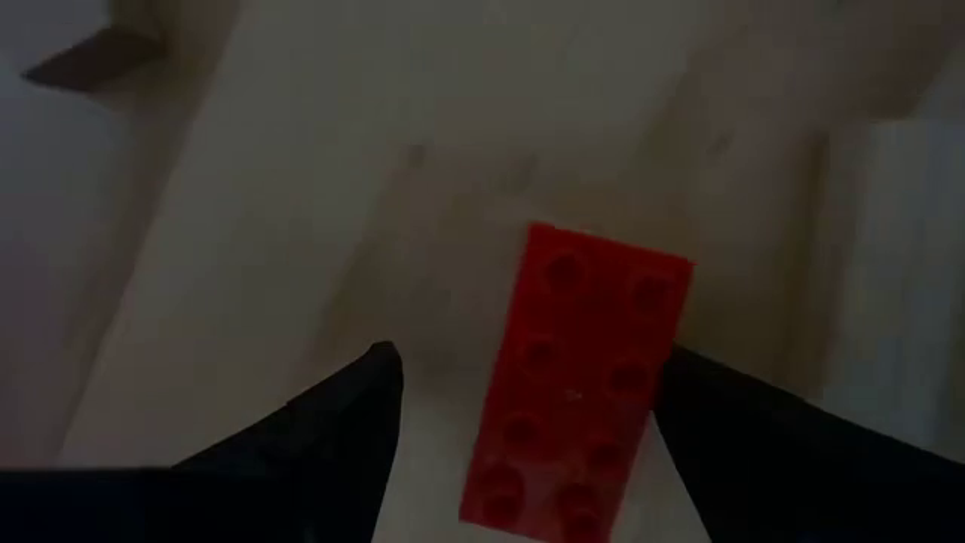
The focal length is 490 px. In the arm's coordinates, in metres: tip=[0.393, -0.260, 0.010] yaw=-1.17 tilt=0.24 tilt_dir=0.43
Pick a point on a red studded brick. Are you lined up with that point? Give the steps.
Red studded brick: at (581, 376)
Spot straight below the gripper: (531, 360)
Gap right in the image ≈ 0.007 m
Gap up in the image ≈ 0.002 m
Image right, in the arm's axes = (cos(yaw), sin(yaw)) = (cos(-1.17), sin(-1.17)) = (0.390, -0.921)
Image up, in the arm's axes = (-sin(yaw), cos(yaw)) = (0.921, 0.390)
Move = gap right × image right + gap up × image up = 0.007 × (0.390, -0.921) + 0.002 × (0.921, 0.390) = (0.005, -0.006) m
New position = tip + move = (0.393, -0.260) + (0.005, -0.006) = (0.398, -0.266) m
Distance to move = √(0.005² + (-0.006)²) = 0.008 m
Lined up (within 0.02 m)? 0.008 < 0.02, so yes
